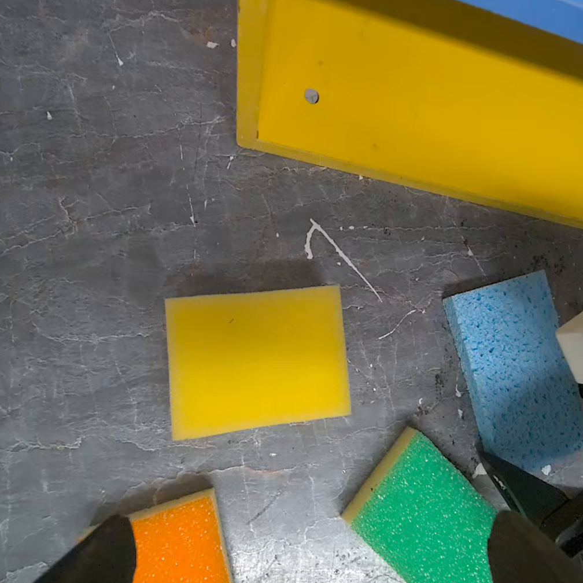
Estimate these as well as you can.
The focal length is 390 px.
To guide a person at the camera from the light blue sponge at (532,425) to the yellow sponge at (254,347), do I say go left or right? Return JSON.
Answer: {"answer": "left"}
Is the bright green sponge at (416,512)'s center x pixel coordinate less than the yellow sponge at (254,347)'s? Return JSON.
Answer: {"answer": "no"}
A person stands across from the camera looking straight at it. To that person, is the light blue sponge at (532,425) on the left or right side of the bright green sponge at (416,512)? Return JSON.
Answer: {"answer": "left"}
